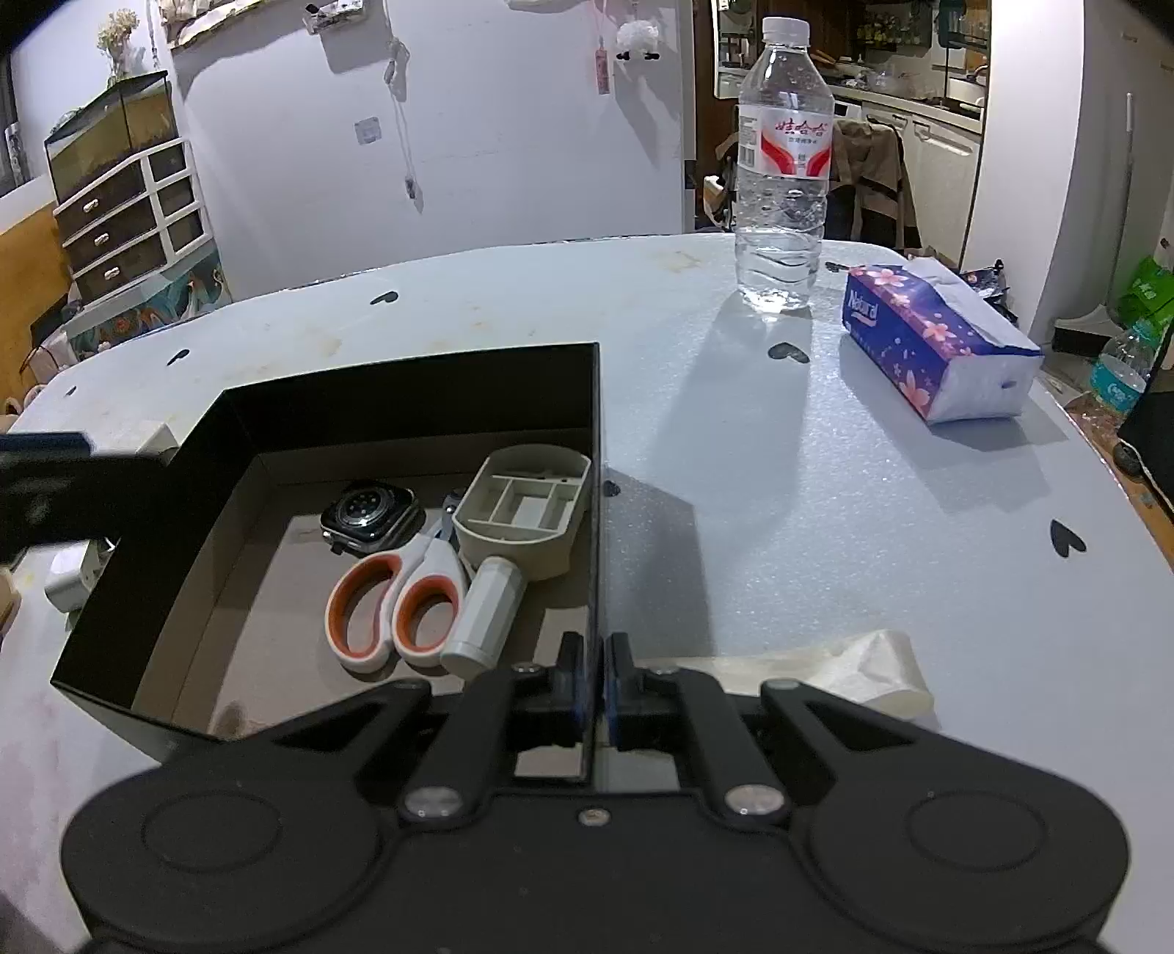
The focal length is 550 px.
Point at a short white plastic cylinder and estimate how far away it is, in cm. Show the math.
Position in the image: (483, 618)
Edge pixels: (460, 608), (509, 631)
Apparent span = √((509 − 460)² + (631 − 608)²) = 54 px
Physical span ≈ 1.9 cm
Distance from the camera = focal length × physical span / apparent span = 550 × 1.9 / 54 = 19.4 cm
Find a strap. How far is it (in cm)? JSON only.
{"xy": [370, 515], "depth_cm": 23.3}
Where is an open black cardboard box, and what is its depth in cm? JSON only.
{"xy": [409, 380], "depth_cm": 22.9}
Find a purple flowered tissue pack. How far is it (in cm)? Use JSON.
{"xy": [930, 345], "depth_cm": 25.0}
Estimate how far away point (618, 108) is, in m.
0.892
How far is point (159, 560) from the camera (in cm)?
17.9
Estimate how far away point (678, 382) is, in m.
0.314
